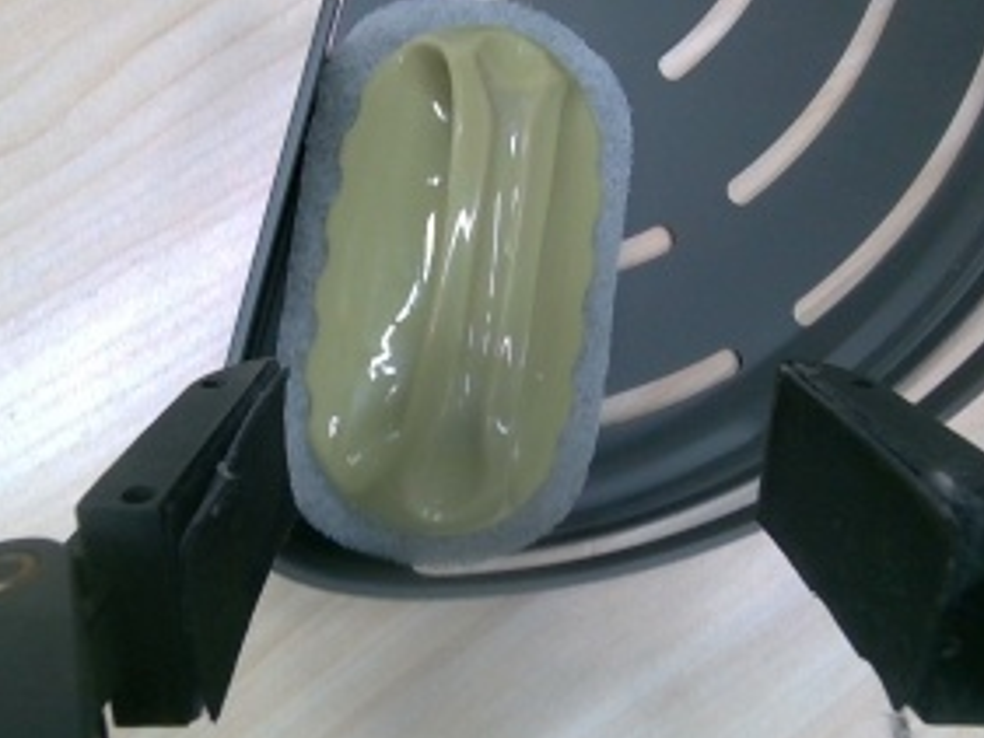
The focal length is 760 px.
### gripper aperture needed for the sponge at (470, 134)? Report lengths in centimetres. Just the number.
7.8

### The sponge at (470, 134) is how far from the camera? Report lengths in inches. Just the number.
6.4

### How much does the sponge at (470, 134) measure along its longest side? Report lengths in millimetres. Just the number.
135

